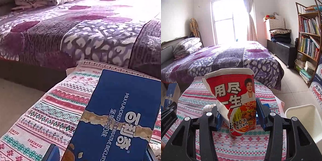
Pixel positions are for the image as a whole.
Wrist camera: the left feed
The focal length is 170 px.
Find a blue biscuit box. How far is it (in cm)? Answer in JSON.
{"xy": [116, 133], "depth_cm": 11.3}
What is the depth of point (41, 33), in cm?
67.2
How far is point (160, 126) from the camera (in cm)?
35.9
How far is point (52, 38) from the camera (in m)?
0.65
